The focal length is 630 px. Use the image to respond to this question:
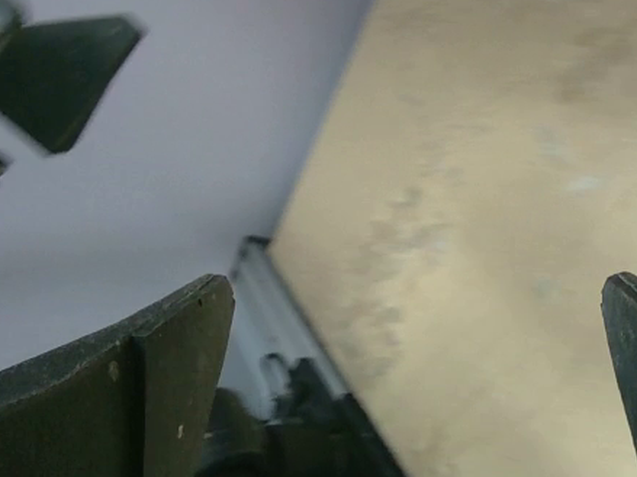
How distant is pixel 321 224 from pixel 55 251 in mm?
261

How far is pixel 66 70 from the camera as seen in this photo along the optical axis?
0.994ft

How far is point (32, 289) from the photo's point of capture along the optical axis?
0.674 metres

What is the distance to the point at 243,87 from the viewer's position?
0.640 metres

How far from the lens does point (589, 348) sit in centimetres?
34.8

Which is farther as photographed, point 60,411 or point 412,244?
point 412,244

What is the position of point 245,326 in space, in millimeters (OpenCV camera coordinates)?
(-78, 99, 729)

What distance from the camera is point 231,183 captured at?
69.1cm

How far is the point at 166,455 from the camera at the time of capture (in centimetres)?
11.9

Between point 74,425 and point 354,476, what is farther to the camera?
point 354,476

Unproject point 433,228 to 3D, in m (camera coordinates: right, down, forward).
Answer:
(0.091, -0.008, 0.487)

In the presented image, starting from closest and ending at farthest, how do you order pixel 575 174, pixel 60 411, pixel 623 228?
pixel 60 411 < pixel 623 228 < pixel 575 174

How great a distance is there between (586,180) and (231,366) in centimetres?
49.6

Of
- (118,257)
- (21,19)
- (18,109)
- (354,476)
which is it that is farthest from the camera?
(118,257)

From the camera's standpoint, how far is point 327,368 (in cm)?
57.8

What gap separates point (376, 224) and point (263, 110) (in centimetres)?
19.2

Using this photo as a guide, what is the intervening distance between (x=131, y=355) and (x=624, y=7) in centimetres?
37.2

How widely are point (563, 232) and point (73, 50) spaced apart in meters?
0.286

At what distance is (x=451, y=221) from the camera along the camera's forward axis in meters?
0.468

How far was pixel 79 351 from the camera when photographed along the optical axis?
4.11 inches

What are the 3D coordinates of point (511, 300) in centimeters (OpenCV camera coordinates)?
(12.9, 4.2, 40.5)

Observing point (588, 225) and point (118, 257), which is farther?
point (118, 257)

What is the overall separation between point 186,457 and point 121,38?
227 millimetres
